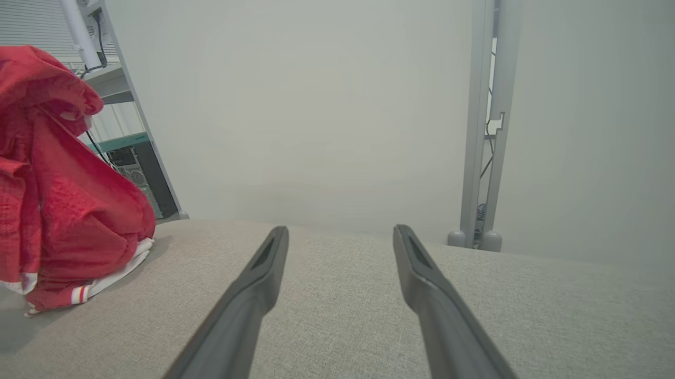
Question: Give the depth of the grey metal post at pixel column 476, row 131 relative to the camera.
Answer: The camera is 0.526 metres from the grey metal post at pixel column 476, row 131.

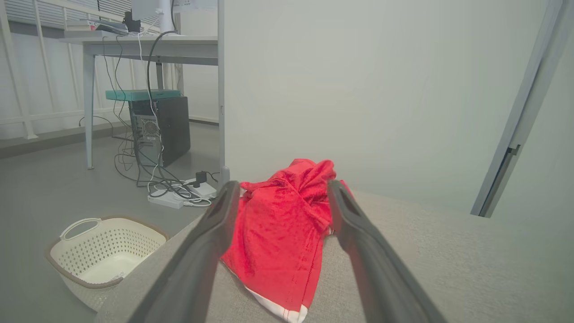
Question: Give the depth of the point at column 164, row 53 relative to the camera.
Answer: The camera is 0.921 metres from the point at column 164, row 53.

